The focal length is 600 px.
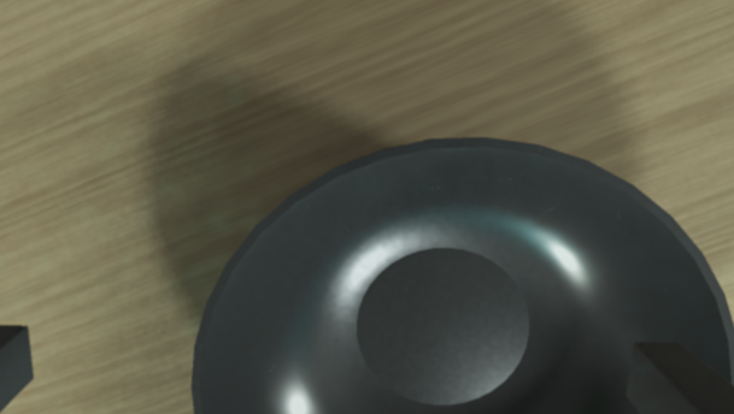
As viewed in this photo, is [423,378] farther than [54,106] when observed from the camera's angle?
Yes

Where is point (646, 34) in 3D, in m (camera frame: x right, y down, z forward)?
(0.106, -0.066, 0.229)

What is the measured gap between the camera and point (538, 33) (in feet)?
0.754

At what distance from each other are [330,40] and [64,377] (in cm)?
19.4

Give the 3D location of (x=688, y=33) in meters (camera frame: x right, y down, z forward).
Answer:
(0.122, -0.066, 0.229)

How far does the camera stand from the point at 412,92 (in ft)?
0.776

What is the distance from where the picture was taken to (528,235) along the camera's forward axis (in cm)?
24.2

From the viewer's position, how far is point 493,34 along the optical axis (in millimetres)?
230

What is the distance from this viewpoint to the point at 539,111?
0.238 m

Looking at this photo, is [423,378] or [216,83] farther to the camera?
[423,378]

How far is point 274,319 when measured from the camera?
0.241 meters

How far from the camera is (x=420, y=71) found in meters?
0.234

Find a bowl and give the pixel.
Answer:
(451, 320)

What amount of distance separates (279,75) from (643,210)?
0.140 metres

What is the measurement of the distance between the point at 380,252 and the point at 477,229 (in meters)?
0.041

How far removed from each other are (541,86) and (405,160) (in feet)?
0.226

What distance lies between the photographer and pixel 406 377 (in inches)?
10.43
